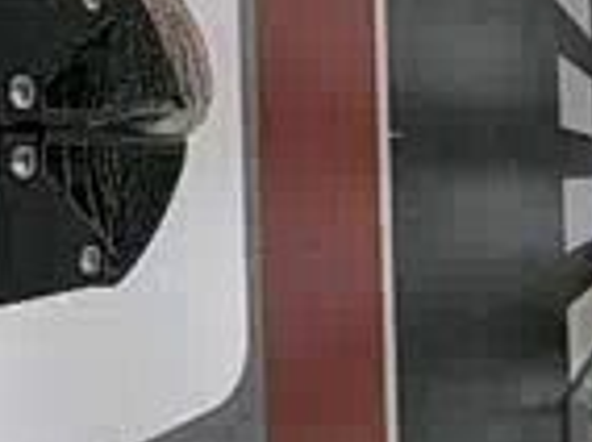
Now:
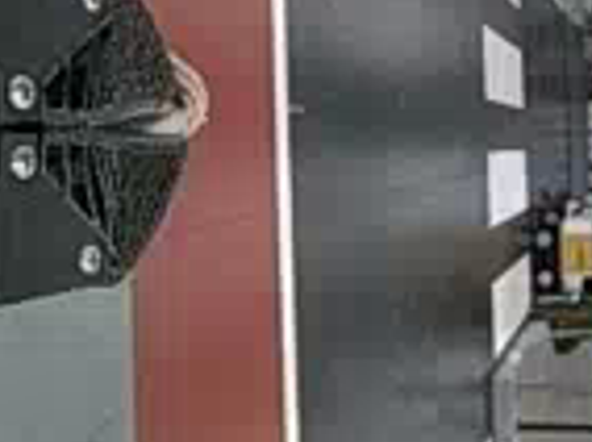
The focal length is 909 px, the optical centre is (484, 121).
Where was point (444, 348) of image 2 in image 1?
[524, 370]
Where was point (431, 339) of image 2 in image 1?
[513, 361]
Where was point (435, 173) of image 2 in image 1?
[515, 198]
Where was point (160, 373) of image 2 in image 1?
[284, 375]
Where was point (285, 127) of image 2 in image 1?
[387, 153]
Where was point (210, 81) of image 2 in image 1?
[325, 107]
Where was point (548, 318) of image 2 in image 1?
out of view
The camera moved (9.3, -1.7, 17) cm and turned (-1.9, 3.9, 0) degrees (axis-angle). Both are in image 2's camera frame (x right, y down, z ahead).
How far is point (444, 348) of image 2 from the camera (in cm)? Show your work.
In image 1: (524, 370)
Lens distortion: small
With the camera's turn undone = (524, 370) rotated by (1.9, -3.9, 0) degrees = (462, 338)
Shift in x = 462 - 444 = 18 px
Pixels from centre = 462 - 484 = -22 px
Depth = (focal length * move right - pixels from centre * move ahead) / shift = (909 * 9.3 - (-22) * 17) / 18 = (8453.7 - (-374)) / 18 = 8827.7 / 18 = 490.4 cm
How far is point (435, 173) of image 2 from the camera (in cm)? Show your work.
In image 1: (515, 198)
Lens distortion: small
With the camera's turn undone = (515, 198) rotated by (1.9, -3.9, 0) degrees = (453, 168)
Shift in x = 453 - 435 = 18 px
Pixels from centre = 453 - 484 = -31 px
Depth = (focal length * move right - pixels from centre * move ahead) / shift = (909 * 9.3 - (-31) * 17) / 18 = (8453.7 - (-527)) / 18 = 8980.7 / 18 = 498.9 cm
